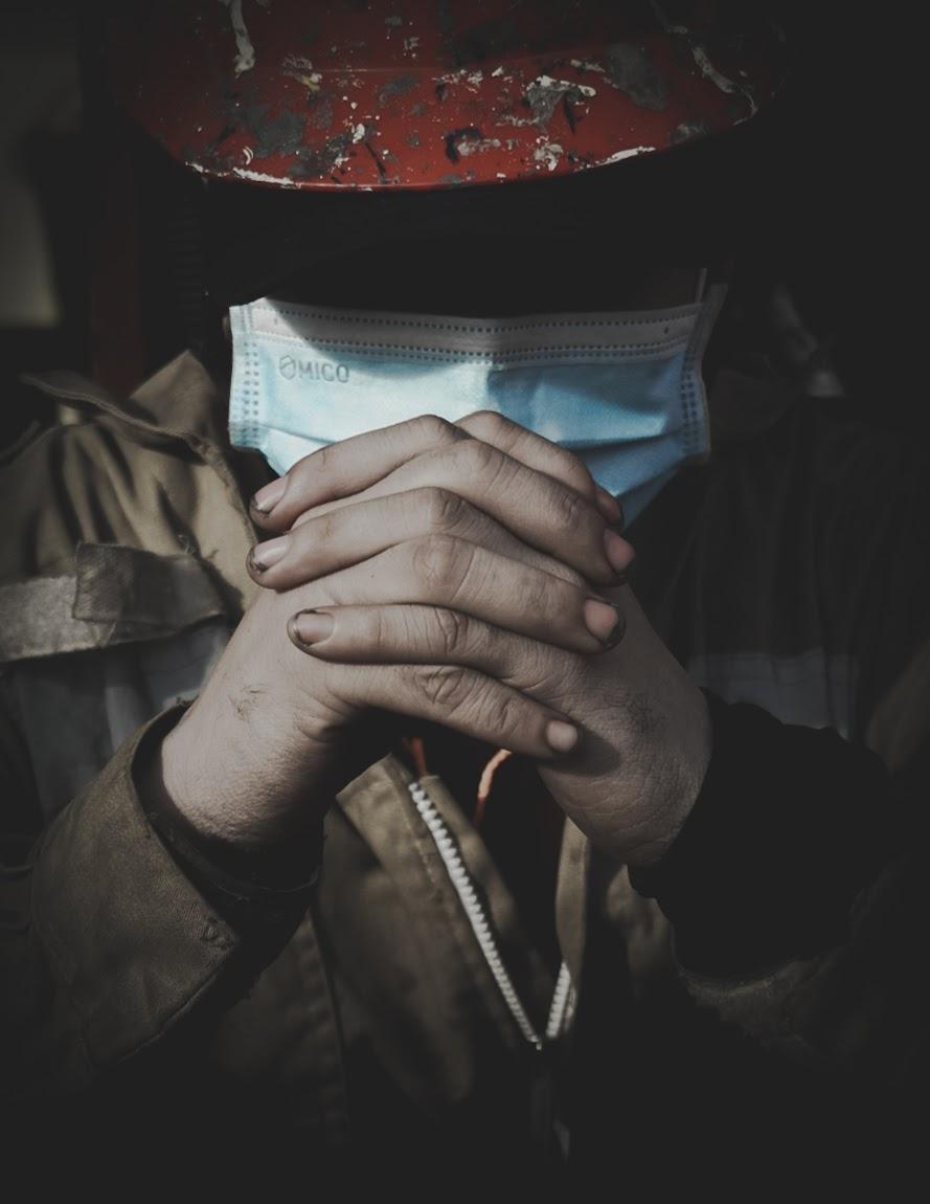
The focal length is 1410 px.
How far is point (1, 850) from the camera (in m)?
0.433
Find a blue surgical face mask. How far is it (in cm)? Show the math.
Pixel: (472, 371)
Endpoints: (233, 371), (703, 393)
Size in the image = √((703 - 233)² + (393 - 371)²) = 471 px
Actual size ≈ 14.8 cm
Distance = focal length · actual size / size in the image = 1410 · 14.8 / 471 = 44.3 cm
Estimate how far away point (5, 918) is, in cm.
41.1
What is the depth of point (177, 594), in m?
0.452
